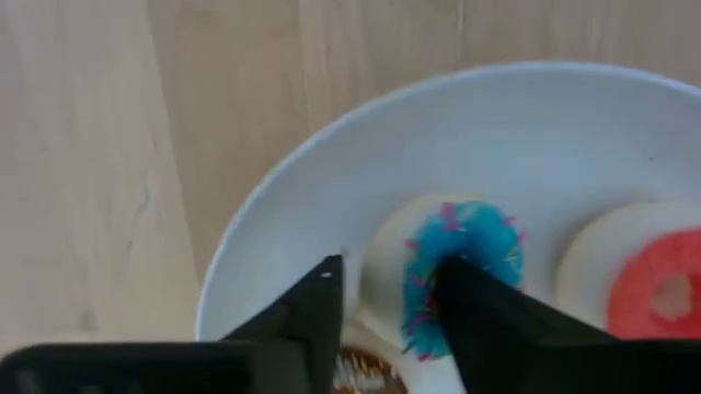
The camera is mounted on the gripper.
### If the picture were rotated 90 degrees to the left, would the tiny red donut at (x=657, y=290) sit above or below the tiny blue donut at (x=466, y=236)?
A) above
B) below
A) above

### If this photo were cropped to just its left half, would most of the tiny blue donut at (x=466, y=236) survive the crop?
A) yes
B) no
B) no

